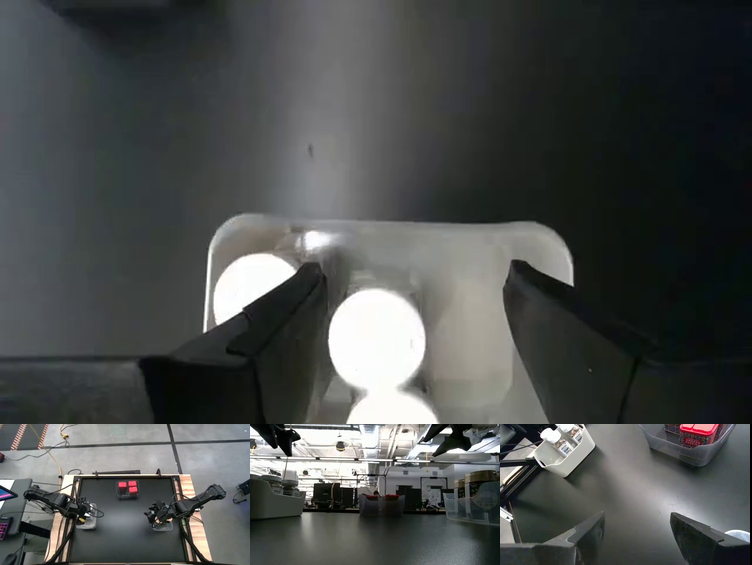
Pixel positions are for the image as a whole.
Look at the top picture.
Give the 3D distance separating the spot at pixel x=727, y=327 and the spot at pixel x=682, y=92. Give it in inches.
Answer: Best guess: 6.8 in.
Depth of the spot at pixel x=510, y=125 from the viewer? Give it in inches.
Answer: It's roughly 11.2 in from the lens.
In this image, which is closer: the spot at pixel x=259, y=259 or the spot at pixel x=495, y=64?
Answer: The spot at pixel x=259, y=259, it seems.
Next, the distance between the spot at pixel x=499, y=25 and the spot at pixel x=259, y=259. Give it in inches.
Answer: Approximately 9.8 in.
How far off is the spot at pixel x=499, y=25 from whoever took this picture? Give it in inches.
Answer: The depth is 11.4 in.
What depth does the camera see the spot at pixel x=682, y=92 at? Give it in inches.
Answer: Somewhere near 10.9 in.
